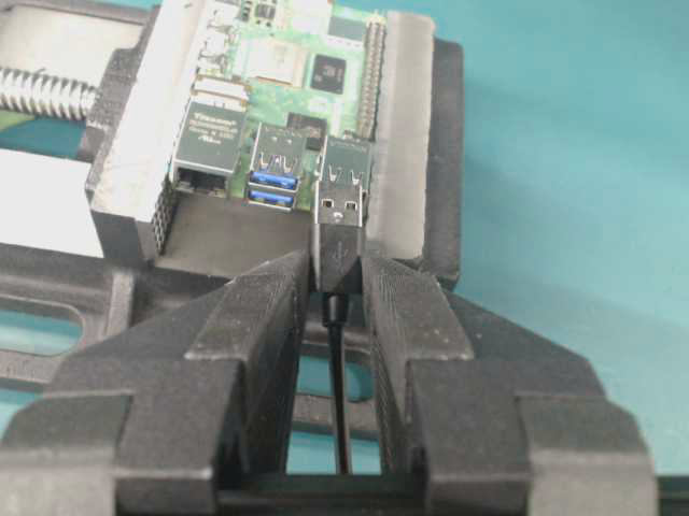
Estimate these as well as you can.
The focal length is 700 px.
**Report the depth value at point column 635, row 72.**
Around 12.2 inches.

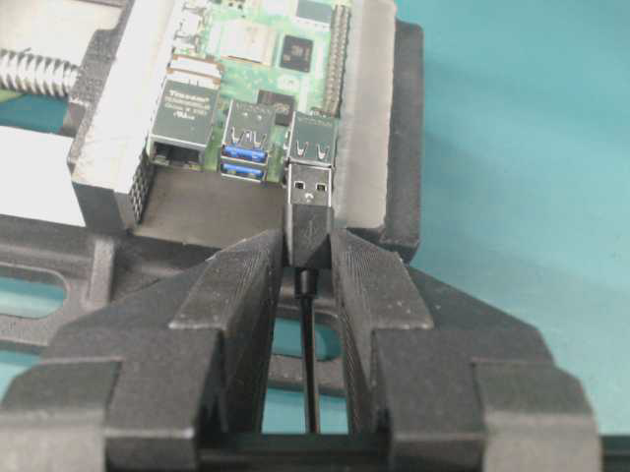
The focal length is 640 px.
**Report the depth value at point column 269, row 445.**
Around 3.0 inches.

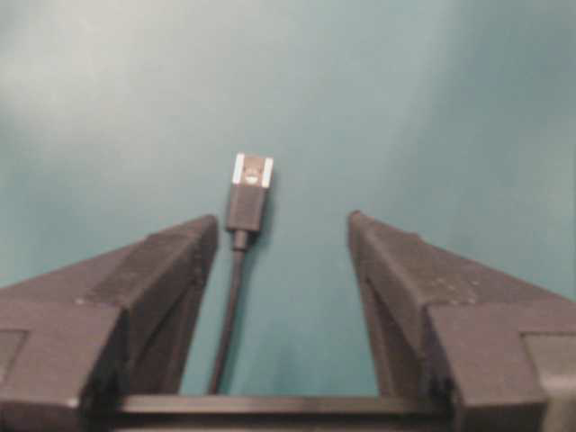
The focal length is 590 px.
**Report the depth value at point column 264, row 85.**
Around 10.7 inches.

